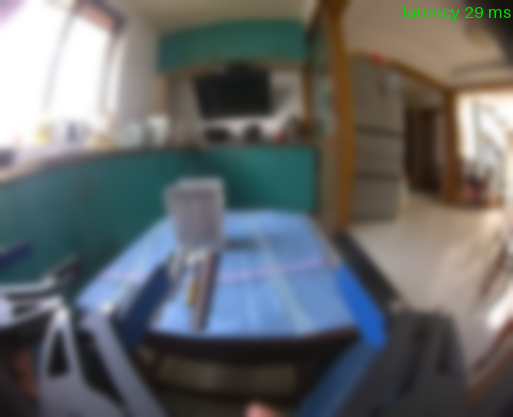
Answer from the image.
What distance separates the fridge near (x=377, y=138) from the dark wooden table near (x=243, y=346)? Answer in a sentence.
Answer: I get 2165 mm.
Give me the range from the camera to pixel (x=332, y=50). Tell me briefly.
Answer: Roughly 1109 mm from the viewpoint.
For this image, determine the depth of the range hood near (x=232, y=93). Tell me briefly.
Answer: Roughly 2036 mm.
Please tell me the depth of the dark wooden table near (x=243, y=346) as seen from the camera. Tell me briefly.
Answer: About 226 mm.
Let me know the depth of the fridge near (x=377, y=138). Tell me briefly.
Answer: About 1683 mm.
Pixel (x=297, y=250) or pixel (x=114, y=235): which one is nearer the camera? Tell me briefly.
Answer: Should be pixel (x=297, y=250).
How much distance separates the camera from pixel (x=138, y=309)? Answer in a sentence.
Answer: Pixel (x=138, y=309) sits about 71 mm away.
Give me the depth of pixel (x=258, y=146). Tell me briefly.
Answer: Roughly 1939 mm.
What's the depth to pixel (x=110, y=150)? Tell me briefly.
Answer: Around 736 mm.
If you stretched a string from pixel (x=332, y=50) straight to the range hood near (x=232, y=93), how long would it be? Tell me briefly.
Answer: Roughly 1272 mm.
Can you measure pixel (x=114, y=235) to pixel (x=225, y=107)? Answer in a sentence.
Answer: The distance is about 1964 mm.
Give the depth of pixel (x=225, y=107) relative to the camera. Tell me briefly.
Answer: Roughly 2171 mm from the viewpoint.
